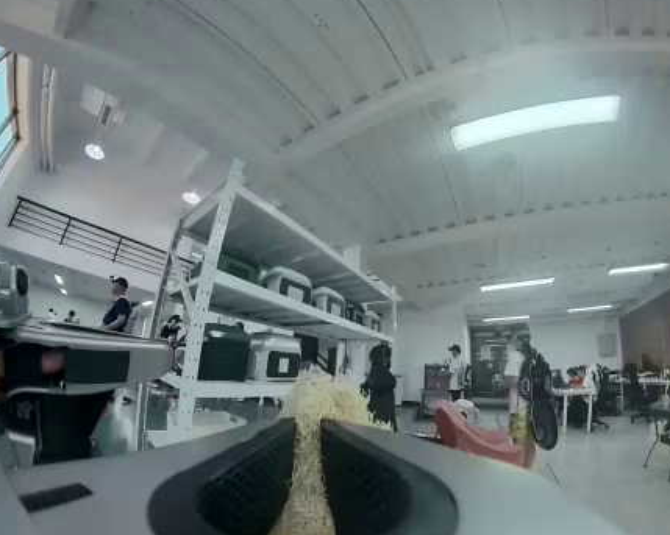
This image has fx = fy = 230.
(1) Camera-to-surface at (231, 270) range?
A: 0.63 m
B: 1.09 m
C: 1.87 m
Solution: B: 1.09 m
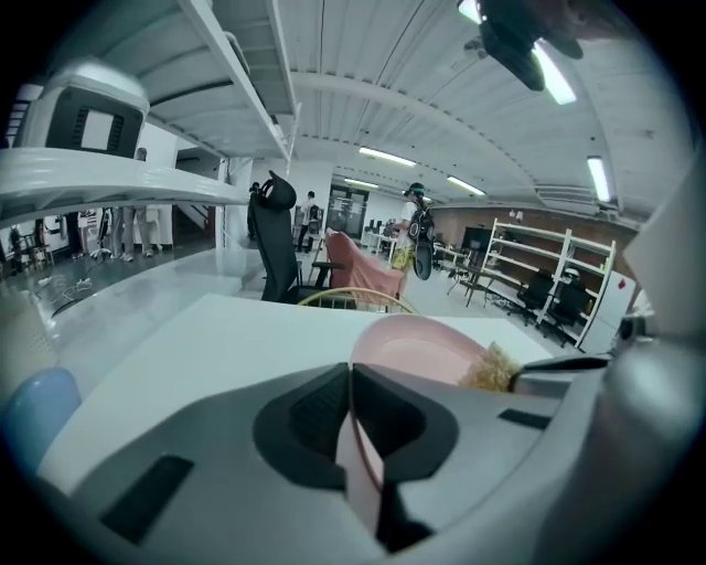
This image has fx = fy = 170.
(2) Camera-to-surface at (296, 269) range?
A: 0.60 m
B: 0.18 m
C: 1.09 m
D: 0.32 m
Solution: C: 1.09 m
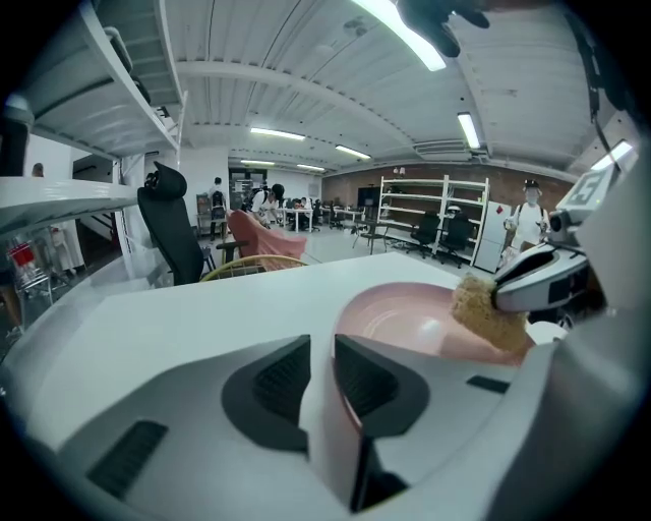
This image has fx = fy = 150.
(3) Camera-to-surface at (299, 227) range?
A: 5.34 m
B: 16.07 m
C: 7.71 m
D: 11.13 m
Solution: A: 5.34 m
